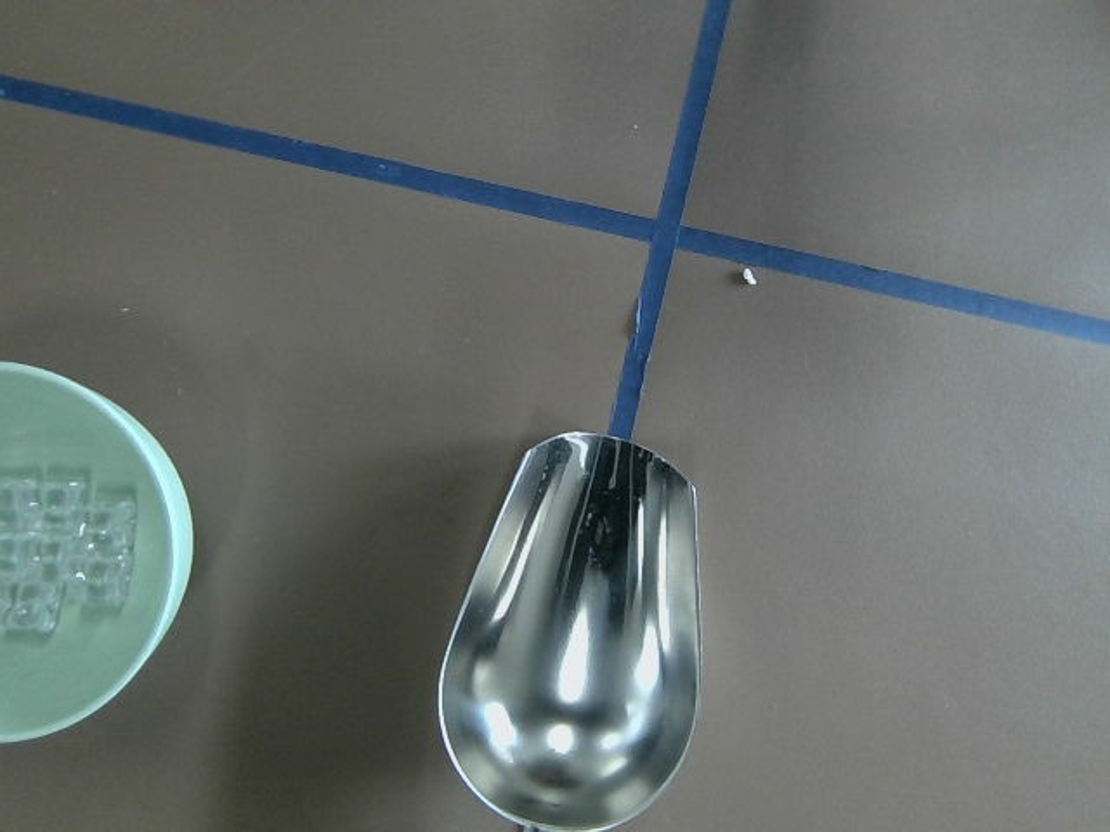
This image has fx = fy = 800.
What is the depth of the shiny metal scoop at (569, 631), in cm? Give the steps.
Real size ≈ 9.5 cm
Edges: (463, 605), (697, 663)
Size in pixels = √((697 − 463)² + (663 − 605)²) = 241 px
Distance = focal length × real size ÷ size in pixels = 800 × 9.5 ÷ 241 = 31.5 cm
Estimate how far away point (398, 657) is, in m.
0.34
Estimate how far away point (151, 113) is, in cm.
33.9
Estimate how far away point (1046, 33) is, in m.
0.34
